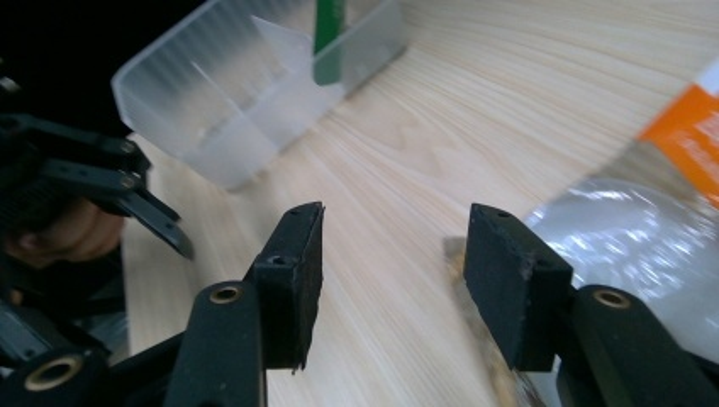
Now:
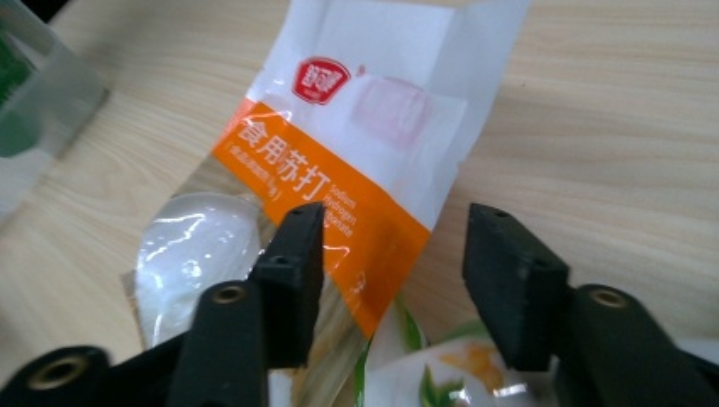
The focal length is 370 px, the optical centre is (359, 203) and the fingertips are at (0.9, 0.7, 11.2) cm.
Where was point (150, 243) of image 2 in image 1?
[541, 217]
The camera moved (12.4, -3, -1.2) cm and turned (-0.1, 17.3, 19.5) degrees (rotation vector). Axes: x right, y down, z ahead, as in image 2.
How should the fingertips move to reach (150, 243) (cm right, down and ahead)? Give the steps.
Same point in image 1: (541, 217)
Lens distortion: small
With the camera's turn undone = (541, 217) rotated by (0.1, -17.3, -19.5) degrees = (414, 177)
Shift in x = 414 - 150 = 264 px
Pixels from centre = 414 - 359 = 55 px
Depth = (focal length × move right - pixels from centre × move ahead) / shift = (370 × 12.4 - 55 × (-1.2)) / 264 = (4588 - (-66)) / 264 = 4654 / 264 = 17.6 cm
Right of the camera = (x - centre x) × depth / focal length = (150 - 359) × 17.6 / 370 = -9.9 cm
Down from the camera = (y - centre y) × depth / focal length = (243 - 203) × 17.6 / 370 = 1.9 cm
Offset = (right, down, depth) - fingertips = (-9.9, 1.9, 17.6) - (0.9, 0.7, 11.2) = (-10.8, 1.2, 6.4) cm
Would the fingertips close on that exact spot? no
